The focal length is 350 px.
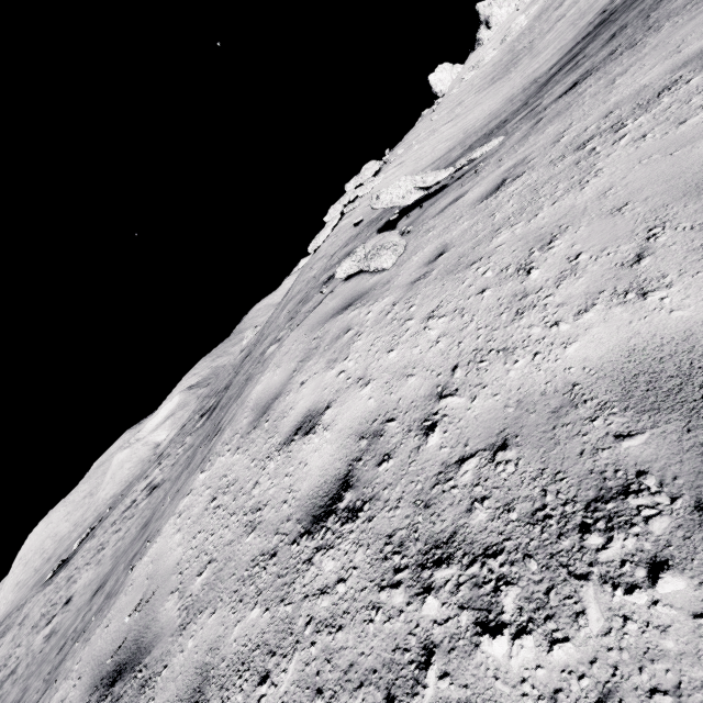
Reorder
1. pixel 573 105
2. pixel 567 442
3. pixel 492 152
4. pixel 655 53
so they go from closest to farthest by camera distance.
pixel 567 442, pixel 655 53, pixel 573 105, pixel 492 152

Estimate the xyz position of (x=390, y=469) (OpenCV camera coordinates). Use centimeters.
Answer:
(24, 74, 220)

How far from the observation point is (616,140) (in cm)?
310

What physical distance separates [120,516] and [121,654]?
18689 millimetres

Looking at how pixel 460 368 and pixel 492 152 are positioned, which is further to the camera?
pixel 492 152

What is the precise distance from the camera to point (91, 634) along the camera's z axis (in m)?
4.06

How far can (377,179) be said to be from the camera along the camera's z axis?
20266 millimetres

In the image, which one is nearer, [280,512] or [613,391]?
[613,391]

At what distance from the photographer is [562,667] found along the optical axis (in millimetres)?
1021

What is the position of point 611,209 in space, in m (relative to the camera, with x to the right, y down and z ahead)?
(1.71, -0.94, 2.31)

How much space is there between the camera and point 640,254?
189 cm

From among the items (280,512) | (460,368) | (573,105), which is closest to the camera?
(460,368)

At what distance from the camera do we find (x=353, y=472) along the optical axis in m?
2.43

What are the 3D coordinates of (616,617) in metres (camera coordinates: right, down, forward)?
(0.77, 0.77, 1.02)

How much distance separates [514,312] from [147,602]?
4.07 m

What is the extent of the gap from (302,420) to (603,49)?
950cm

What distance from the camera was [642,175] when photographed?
2383 millimetres

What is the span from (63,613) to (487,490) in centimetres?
1852

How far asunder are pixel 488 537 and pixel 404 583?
44 centimetres

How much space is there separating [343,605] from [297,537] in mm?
736

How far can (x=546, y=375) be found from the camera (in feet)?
6.02

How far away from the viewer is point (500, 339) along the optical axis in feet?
7.32

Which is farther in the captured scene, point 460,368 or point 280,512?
point 280,512
